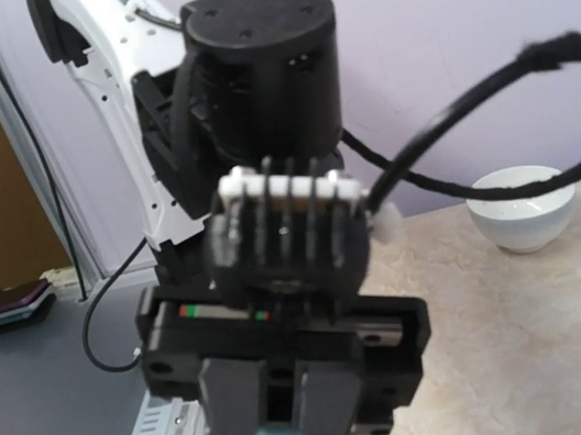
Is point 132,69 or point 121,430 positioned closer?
point 132,69

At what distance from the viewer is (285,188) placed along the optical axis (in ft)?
0.374

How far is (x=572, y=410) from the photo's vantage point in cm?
40.4

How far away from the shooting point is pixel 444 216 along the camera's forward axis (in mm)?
714

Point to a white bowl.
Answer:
(519, 207)

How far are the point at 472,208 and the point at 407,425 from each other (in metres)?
0.257

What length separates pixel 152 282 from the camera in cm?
78.8

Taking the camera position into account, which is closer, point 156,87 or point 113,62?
point 156,87

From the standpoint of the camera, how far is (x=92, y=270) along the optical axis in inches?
33.07

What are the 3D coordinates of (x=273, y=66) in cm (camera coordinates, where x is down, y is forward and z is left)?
(-5.1, 18.6, 0.6)

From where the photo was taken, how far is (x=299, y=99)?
0.198 meters

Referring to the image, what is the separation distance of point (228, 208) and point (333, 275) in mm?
25

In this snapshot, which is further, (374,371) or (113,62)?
(113,62)

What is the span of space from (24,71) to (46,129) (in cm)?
8.6

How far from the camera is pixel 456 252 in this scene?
0.641 m

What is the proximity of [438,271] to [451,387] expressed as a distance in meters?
0.176

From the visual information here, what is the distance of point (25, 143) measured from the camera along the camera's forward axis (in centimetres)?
73.7

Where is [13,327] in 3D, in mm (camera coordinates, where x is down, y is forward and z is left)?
(167, 783, 415)
